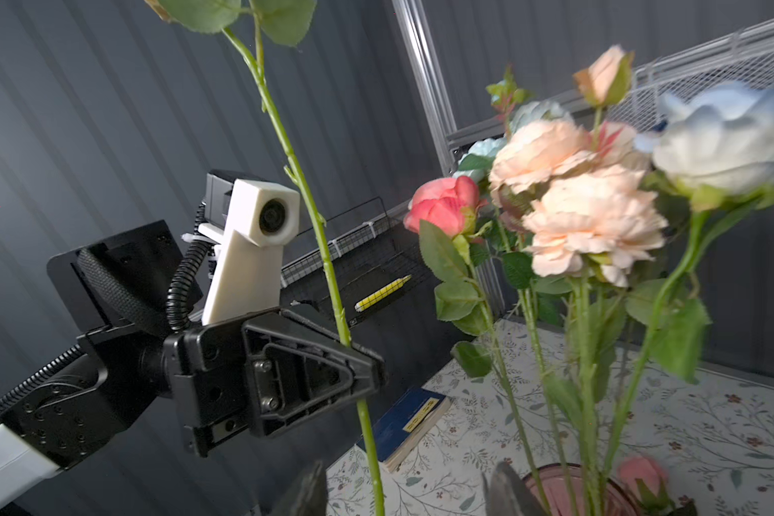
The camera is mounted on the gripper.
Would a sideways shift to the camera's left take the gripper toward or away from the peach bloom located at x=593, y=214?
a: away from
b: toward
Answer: a
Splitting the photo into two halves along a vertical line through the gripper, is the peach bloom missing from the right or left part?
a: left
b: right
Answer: a
